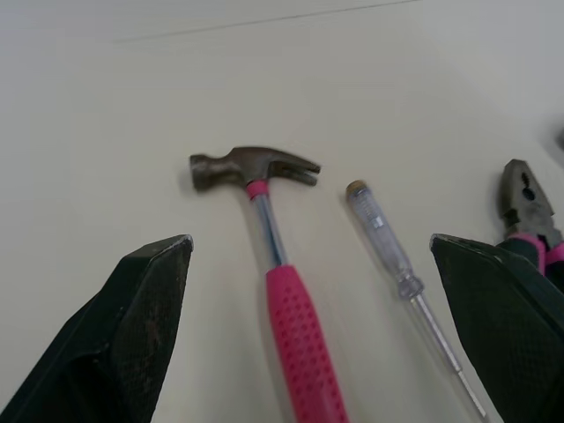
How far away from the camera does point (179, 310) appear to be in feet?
0.297

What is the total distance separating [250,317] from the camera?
16.6 cm

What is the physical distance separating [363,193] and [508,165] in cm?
9.8

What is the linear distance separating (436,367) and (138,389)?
140 mm

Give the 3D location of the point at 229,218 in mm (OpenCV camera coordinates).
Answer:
(-30, 2, 193)

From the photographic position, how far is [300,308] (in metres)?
0.153

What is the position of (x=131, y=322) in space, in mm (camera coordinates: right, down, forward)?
(-28, 20, 63)

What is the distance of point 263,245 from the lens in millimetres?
186

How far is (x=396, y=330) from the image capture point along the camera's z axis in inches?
6.57

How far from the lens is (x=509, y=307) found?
2.69 inches

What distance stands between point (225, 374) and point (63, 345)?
0.106 metres

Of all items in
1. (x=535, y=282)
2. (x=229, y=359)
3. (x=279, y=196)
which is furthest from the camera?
(x=279, y=196)

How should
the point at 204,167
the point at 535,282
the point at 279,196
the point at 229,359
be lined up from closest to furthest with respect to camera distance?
the point at 535,282, the point at 229,359, the point at 204,167, the point at 279,196

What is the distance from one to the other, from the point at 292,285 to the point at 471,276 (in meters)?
0.088

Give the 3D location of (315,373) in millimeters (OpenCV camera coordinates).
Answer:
(13, 65, 141)

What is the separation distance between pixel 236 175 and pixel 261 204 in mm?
22

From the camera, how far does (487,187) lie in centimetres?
21.9

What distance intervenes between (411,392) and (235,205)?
0.127 metres

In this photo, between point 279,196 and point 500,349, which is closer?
point 500,349

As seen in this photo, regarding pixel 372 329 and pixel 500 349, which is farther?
pixel 372 329

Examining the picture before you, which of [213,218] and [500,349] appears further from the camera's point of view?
[213,218]

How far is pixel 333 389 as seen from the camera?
0.462ft

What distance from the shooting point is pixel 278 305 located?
15.4 cm
